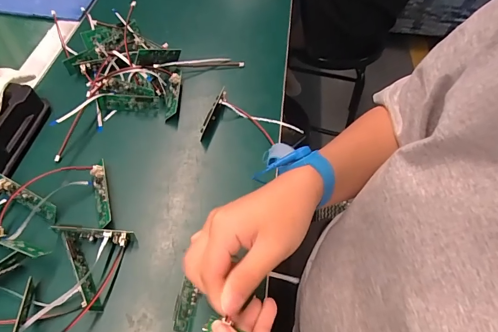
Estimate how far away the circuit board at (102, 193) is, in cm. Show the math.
Endpoints: (96, 164), (106, 228)
Real size ≈ 7.0 cm
Apparent size = sqrt((106 - 96)^2 + (228 - 164)^2) = 65 px
Focal length ≈ 330 px
Distance from the camera = focal length * real size / apparent size = 330 * 7.0 / 65 = 35.5 cm
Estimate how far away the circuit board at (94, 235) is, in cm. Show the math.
Endpoints: (53, 229), (134, 240)
Real size ≈ 8.1 cm
Apparent size = sqrt((134 - 53)^2 + (240 - 229)^2) = 82 px
Distance from the camera = focal length * real size / apparent size = 330 * 8.1 / 82 = 32.6 cm
